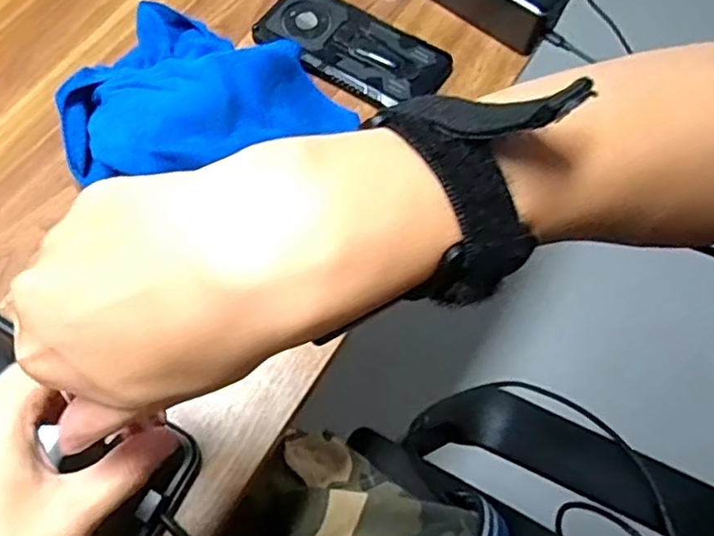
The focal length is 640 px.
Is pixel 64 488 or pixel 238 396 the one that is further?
pixel 238 396

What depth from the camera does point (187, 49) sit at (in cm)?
50.6

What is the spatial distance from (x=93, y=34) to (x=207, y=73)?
0.571ft

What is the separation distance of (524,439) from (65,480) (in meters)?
0.38

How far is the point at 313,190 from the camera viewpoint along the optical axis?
17.2 centimetres

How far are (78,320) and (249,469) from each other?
0.868 feet

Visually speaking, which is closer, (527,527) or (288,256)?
(288,256)

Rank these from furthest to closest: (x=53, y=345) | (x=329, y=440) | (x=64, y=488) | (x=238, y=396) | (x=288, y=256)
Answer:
(x=329, y=440), (x=238, y=396), (x=64, y=488), (x=53, y=345), (x=288, y=256)

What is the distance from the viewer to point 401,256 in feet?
0.59

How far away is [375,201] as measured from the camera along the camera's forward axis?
177 millimetres

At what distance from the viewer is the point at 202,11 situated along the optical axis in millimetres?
576

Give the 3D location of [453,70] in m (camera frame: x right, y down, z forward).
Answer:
(0.085, -0.178, 0.584)

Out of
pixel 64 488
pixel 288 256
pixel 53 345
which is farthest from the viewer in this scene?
pixel 64 488

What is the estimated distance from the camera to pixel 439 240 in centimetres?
18.4

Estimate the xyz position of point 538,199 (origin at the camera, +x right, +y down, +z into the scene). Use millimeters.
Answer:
(53, -21, 200)

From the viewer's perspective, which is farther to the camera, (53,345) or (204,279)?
(53,345)

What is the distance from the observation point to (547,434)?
0.54m

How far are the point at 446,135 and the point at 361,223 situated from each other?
0.04 meters

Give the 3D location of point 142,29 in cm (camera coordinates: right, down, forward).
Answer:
(-18.2, -20.3, 51.8)

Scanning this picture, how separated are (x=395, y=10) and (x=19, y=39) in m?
0.35

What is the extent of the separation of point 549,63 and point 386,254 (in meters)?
0.46

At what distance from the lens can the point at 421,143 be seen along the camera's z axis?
191mm

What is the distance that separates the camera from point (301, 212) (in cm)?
17.0
